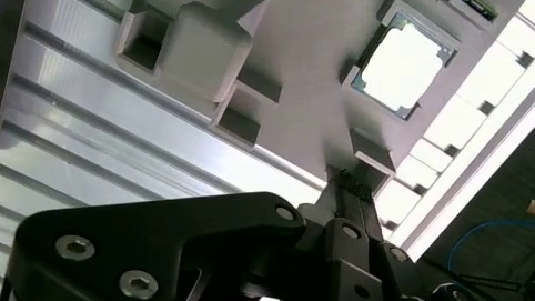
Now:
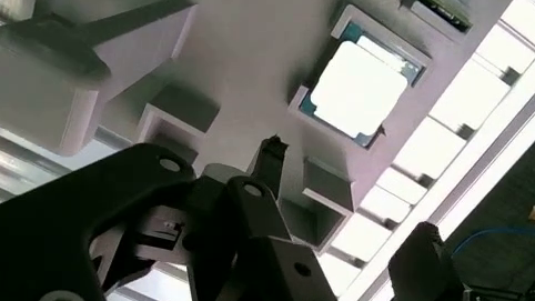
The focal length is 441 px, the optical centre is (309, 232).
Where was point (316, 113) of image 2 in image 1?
[365, 89]
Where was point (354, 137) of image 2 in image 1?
[396, 110]
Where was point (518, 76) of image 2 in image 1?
[532, 59]
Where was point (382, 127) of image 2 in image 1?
[418, 102]
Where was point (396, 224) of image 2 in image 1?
[425, 190]
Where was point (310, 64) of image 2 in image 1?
[360, 48]
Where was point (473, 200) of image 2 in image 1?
[491, 168]
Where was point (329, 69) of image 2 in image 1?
[378, 52]
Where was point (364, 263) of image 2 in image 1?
[396, 226]
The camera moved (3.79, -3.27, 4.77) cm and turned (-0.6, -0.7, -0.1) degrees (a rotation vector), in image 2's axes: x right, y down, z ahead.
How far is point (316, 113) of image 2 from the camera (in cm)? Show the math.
In image 1: (365, 89)
Lens distortion: small
Without the rotation = (365, 89) rotated by (0.6, 0.7, 0.1) degrees = (371, 84)
Disparity in x = 371 − 316 = 55 px
Pixels from centre = 371 − 309 = 62 px
Depth = (focal length × move right − pixels from centre × move ahead) ÷ disparity = (441 × 3.79 − 62 × 4.77) ÷ 55 = (1671.39 − 295.74) ÷ 55 = 1375.65 ÷ 55 = 25.0 cm
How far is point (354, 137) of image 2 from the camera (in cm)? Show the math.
In image 1: (396, 110)
Lens distortion: small
Without the rotation = (396, 110) rotated by (0.6, 0.7, 0.1) degrees = (402, 105)
Disparity in x = 402 − 354 = 48 px
Pixels from centre = 402 − 309 = 93 px
Depth = (focal length × move right − pixels from centre × move ahead) ÷ disparity = (441 × 3.79 − 93 × 4.77) ÷ 48 = (1671.39 − 443.61) ÷ 48 = 1227.78 ÷ 48 = 25.6 cm
